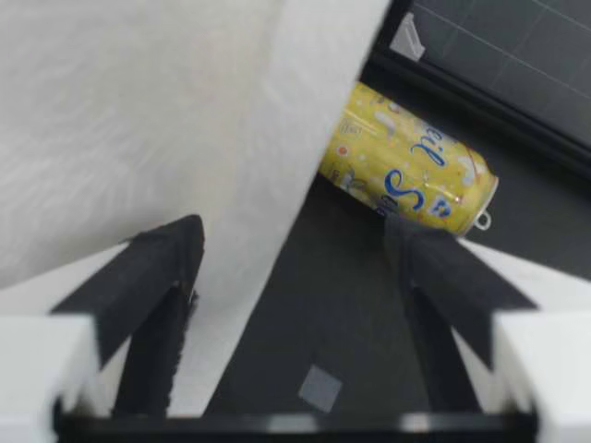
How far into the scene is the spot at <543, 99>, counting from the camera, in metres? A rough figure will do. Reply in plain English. In camera coordinates, the spot at <543, 99> has a depth of 0.51 metres.
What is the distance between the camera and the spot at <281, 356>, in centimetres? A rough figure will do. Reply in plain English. The estimated depth of the spot at <281, 356> from the camera is 33 centimetres.
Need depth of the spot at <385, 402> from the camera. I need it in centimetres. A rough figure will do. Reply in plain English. The camera sees the spot at <385, 402> at a depth of 32 centimetres.
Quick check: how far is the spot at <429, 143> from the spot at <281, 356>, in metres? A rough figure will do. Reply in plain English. A string stretched from the spot at <429, 143> to the spot at <281, 356> would measure 0.16 metres.
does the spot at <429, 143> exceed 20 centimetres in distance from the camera Yes
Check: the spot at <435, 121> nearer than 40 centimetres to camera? No
